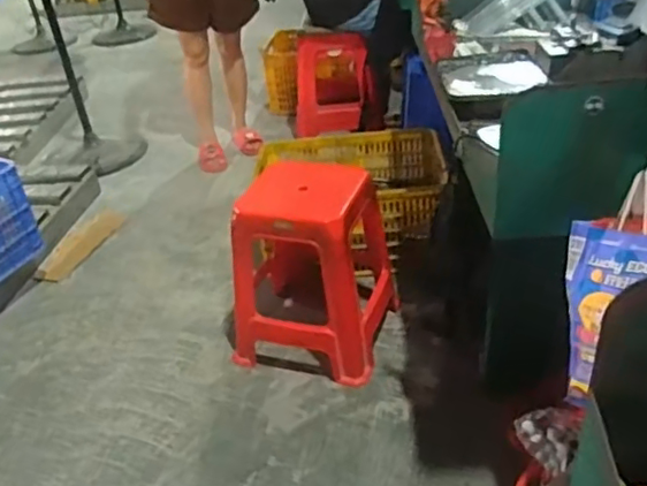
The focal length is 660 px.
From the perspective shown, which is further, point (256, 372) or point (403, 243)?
point (403, 243)

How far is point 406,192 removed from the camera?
6.371ft

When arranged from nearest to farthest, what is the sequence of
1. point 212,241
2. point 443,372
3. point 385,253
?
point 443,372, point 385,253, point 212,241

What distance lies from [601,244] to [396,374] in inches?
33.81

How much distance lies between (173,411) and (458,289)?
0.774 meters

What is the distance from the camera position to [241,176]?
270.4 cm

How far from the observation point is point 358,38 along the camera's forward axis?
258.7 cm

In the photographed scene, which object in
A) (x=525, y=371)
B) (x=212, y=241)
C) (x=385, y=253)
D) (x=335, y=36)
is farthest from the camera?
(x=335, y=36)

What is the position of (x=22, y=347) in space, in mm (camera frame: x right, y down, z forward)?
(-871, 301, 1912)

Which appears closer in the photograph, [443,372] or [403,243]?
[443,372]

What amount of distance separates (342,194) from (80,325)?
3.154 ft

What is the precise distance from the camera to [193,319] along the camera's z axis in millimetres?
1982

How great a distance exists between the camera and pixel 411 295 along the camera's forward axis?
6.578 ft

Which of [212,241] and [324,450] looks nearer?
[324,450]

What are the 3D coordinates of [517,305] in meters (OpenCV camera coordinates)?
(0.414, 0.134, 1.411)

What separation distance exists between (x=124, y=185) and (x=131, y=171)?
141mm

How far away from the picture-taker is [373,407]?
5.353 feet

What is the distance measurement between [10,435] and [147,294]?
634 mm

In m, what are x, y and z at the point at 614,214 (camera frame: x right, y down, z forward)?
(0.431, -0.042, 0.980)

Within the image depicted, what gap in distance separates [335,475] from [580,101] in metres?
0.957

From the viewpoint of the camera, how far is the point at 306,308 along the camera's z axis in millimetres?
2004

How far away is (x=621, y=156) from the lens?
93.5 cm

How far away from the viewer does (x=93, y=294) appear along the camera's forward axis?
7.051ft
